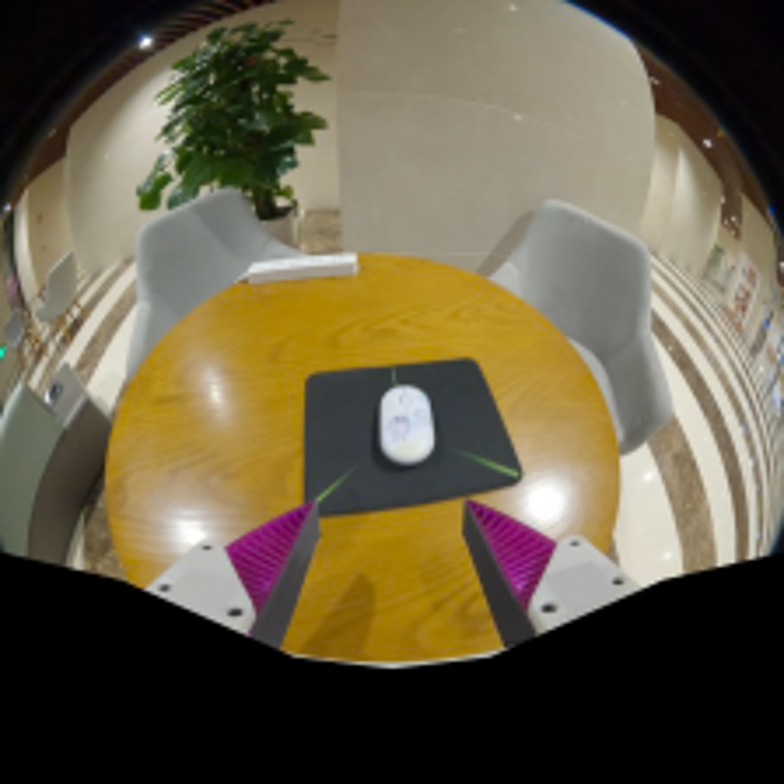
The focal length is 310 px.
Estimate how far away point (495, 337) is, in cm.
47.7
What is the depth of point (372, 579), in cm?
25.8
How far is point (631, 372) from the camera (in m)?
0.751
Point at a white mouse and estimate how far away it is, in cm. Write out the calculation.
Location: (407, 435)
Edges: (379, 425), (432, 425)
Span in the image = 432 - 379 = 53 px
Real span ≈ 5.8 cm
Depth = focal length * real span / span in the image = 310 * 5.8 / 53 = 33.9 cm
